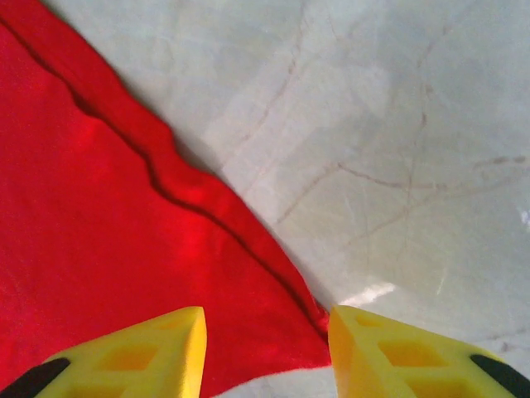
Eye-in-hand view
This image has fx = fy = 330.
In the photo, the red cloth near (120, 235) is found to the left of the gripper.
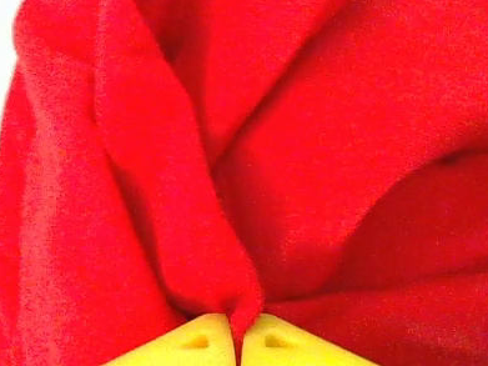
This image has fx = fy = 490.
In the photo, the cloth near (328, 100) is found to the right of the gripper.
